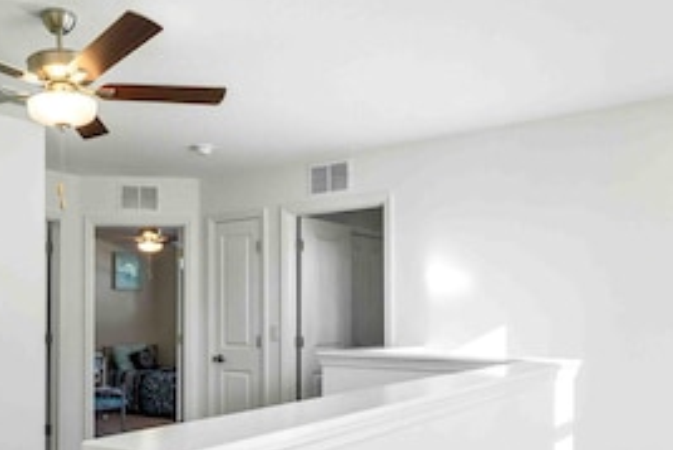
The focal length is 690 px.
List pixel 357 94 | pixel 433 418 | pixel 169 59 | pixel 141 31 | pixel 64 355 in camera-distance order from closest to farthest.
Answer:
pixel 433 418, pixel 141 31, pixel 169 59, pixel 357 94, pixel 64 355

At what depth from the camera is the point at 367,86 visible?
379 cm

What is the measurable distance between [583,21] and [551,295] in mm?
1747

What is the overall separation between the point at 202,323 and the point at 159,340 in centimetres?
383

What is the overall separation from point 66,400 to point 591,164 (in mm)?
3938

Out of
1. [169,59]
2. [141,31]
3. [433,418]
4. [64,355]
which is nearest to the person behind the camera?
[433,418]

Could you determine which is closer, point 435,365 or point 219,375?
point 435,365

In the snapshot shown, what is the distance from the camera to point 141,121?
4.08 m

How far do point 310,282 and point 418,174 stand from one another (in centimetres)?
126

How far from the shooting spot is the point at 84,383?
16.8 feet

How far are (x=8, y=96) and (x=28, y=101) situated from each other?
0.12m

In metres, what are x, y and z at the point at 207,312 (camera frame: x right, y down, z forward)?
(-1.11, 0.75, 5.73)

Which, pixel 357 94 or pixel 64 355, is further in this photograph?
pixel 64 355

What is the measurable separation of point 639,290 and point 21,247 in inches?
137

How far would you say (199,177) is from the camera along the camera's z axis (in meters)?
5.82

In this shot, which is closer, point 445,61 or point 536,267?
point 445,61

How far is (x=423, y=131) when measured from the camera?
4739 mm

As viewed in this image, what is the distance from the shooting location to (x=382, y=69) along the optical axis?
11.6 feet

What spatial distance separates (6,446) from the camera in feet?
11.8

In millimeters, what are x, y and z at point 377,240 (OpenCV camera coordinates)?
(337, 169, 6749)

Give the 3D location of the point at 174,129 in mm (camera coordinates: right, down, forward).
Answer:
(-1022, -583, 4298)

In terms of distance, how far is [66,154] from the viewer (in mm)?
4819

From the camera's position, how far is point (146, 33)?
2179mm
